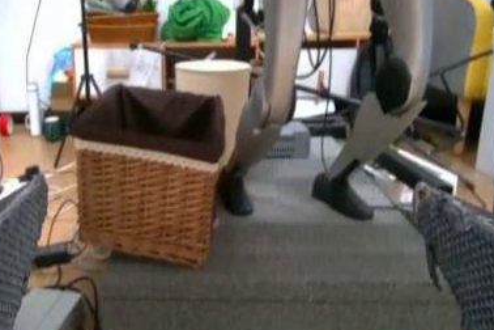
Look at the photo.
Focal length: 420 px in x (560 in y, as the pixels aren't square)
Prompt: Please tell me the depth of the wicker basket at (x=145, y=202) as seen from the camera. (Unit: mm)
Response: That's 904 mm.

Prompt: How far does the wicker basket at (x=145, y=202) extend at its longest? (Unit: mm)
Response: It's about 292 mm long.

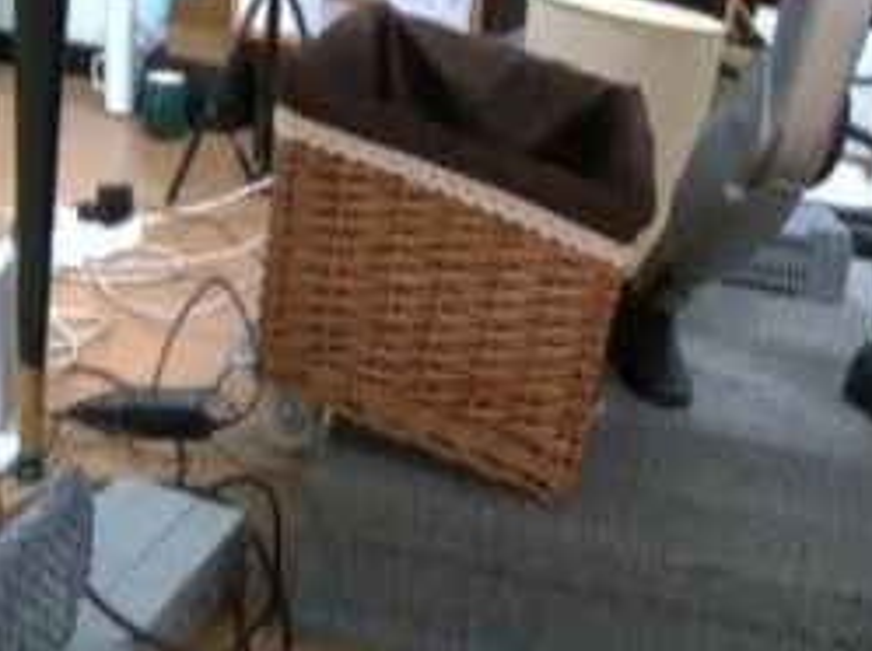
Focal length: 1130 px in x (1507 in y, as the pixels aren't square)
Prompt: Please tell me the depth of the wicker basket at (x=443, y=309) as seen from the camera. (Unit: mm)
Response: That's 946 mm.

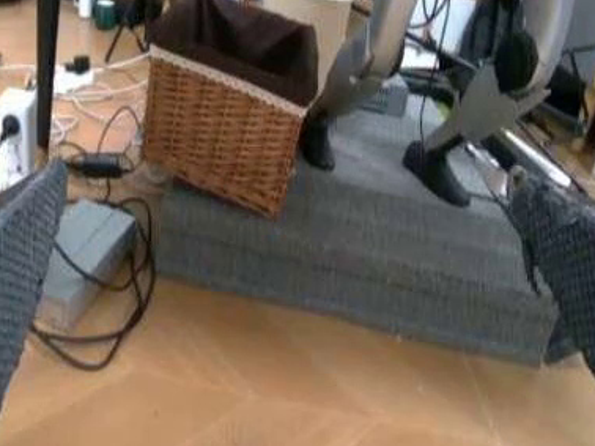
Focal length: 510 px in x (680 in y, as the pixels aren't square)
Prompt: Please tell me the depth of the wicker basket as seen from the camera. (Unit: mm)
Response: That's 964 mm.

